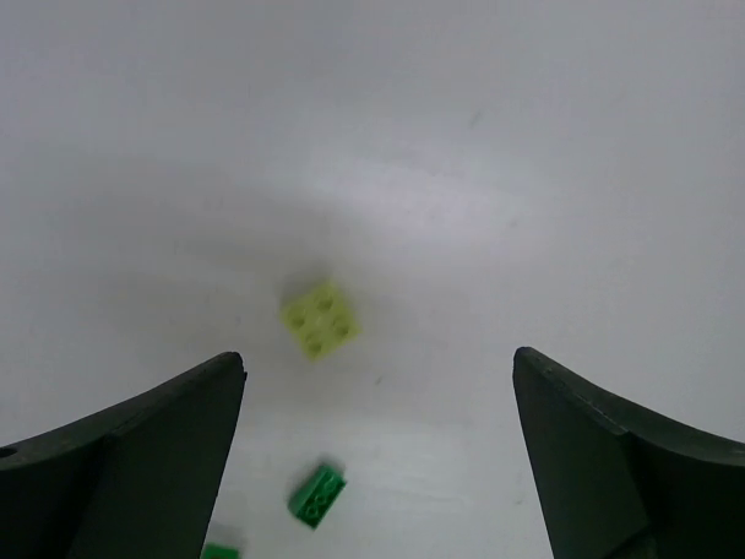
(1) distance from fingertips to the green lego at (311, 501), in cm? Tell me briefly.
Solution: The distance from the fingertips to the green lego at (311, 501) is 17.5 centimetres.
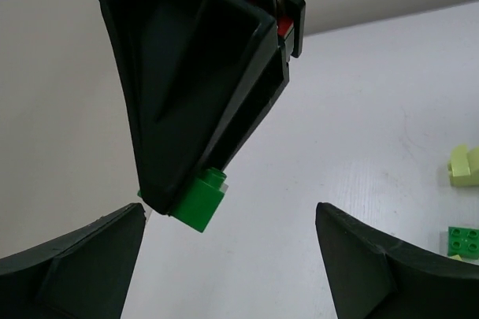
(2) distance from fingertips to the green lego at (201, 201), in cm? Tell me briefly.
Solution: The distance from the fingertips to the green lego at (201, 201) is 2.8 centimetres.
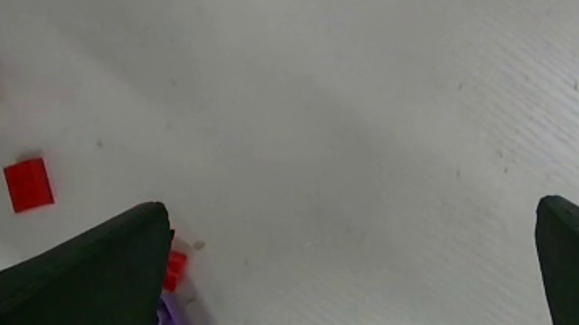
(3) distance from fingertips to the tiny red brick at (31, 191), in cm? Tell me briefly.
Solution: The distance from the fingertips to the tiny red brick at (31, 191) is 22.9 centimetres.
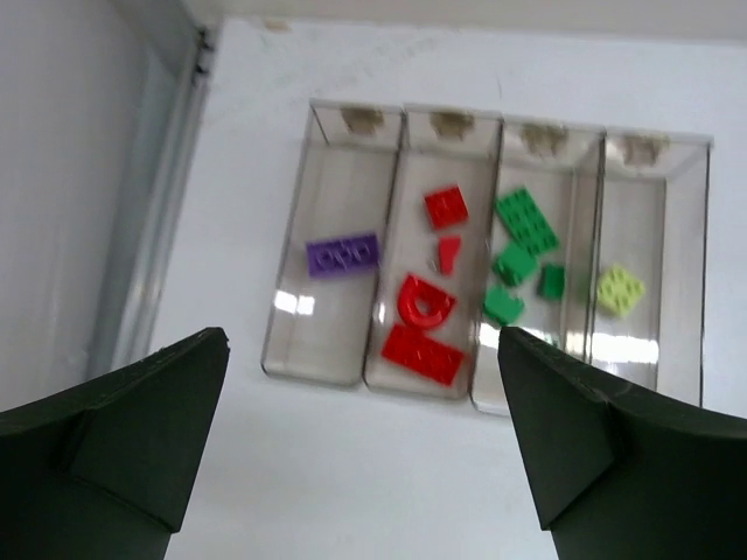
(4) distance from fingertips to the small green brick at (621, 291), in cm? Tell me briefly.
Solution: The distance from the fingertips to the small green brick at (621, 291) is 30.1 centimetres.
